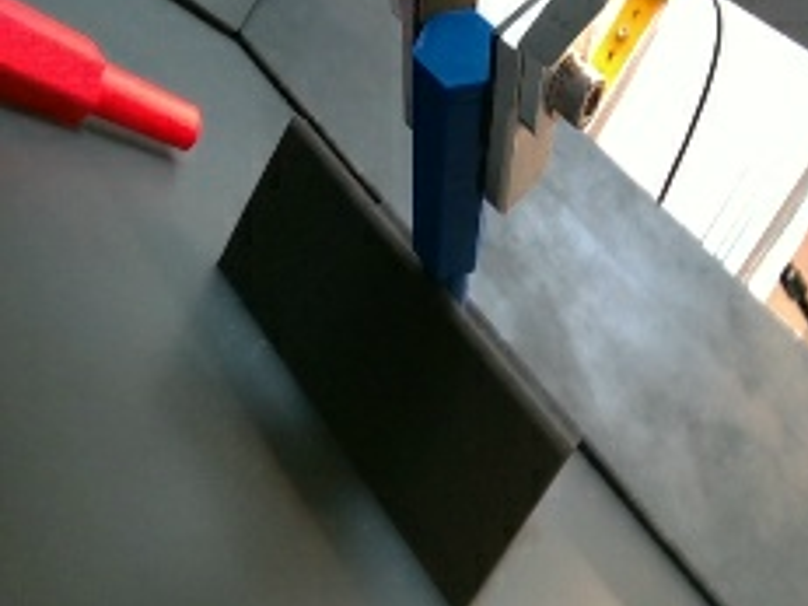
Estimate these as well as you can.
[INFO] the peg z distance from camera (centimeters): 12.6
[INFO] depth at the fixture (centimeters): 16.6
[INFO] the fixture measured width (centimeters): 5.1
